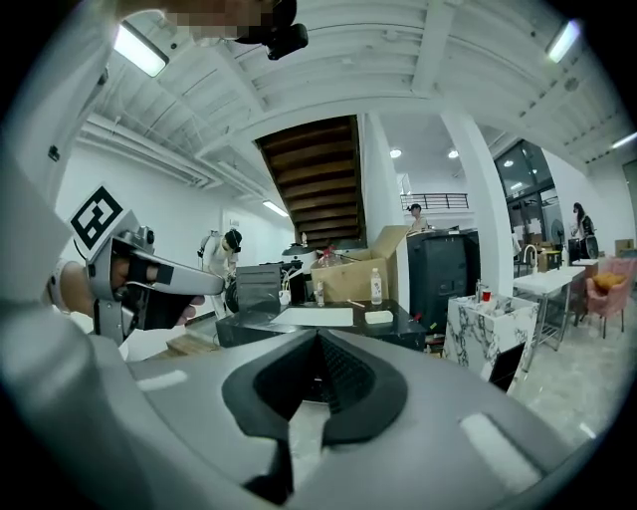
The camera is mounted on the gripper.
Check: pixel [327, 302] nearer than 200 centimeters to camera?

Yes

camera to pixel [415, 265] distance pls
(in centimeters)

125.6

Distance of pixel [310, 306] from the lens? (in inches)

39.1

